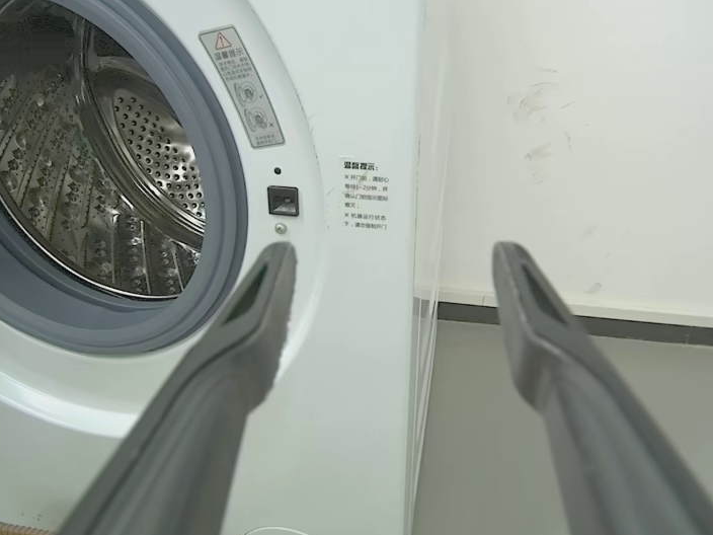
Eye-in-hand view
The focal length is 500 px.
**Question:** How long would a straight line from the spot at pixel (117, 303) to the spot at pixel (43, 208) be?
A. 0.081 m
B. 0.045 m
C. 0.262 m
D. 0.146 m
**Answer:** C

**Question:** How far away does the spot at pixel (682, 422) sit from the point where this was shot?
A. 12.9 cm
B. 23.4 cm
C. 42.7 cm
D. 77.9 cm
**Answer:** D

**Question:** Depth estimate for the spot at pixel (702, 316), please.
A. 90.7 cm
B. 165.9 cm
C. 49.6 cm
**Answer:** A

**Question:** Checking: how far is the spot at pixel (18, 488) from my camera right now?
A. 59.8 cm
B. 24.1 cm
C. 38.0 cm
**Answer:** A

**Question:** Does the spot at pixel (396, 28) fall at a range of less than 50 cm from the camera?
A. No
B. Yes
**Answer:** B

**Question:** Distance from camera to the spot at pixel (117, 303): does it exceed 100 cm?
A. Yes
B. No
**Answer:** B

